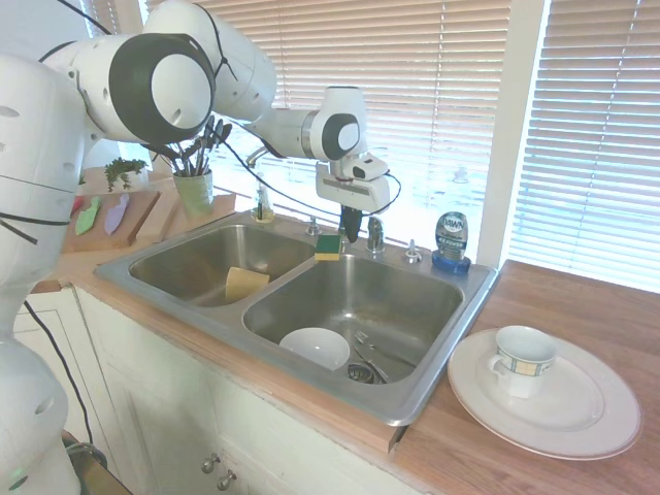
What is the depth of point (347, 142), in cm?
75.2
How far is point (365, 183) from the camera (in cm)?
82.4
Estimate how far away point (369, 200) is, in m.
0.85
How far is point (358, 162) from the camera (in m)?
0.83
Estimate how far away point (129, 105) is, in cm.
37.1
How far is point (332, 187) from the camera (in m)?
0.92
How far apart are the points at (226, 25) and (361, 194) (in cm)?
44.1
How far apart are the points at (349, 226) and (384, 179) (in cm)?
15.4
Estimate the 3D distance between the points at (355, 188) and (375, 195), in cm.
6.4
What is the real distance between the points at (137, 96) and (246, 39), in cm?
21.5
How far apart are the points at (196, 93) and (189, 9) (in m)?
0.13
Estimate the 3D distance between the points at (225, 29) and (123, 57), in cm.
16.6
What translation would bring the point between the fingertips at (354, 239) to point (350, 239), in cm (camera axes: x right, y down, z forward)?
-1.0, 0.0, -0.7
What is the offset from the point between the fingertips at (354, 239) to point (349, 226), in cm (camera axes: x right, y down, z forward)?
-1.3, -3.1, -2.3
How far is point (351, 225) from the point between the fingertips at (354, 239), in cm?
4.5
